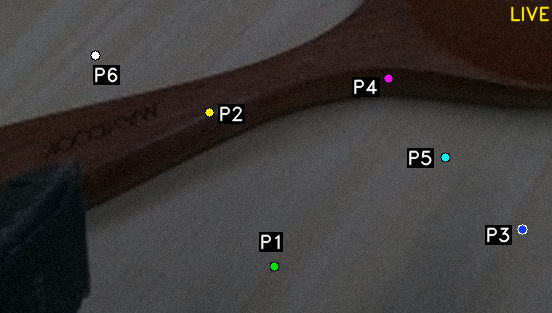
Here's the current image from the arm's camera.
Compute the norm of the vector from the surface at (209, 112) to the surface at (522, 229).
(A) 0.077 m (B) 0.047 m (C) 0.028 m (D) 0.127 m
A
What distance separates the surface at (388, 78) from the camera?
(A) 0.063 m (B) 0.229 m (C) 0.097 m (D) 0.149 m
D
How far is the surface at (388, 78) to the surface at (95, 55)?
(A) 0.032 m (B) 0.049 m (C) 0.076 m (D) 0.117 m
C
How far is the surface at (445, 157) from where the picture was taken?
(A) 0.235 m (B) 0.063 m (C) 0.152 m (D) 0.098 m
C
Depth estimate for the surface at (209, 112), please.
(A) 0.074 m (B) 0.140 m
B
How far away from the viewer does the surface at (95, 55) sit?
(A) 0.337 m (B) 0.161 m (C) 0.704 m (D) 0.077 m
B
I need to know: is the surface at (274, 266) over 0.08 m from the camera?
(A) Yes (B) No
A
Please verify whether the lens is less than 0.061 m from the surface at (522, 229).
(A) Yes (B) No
B
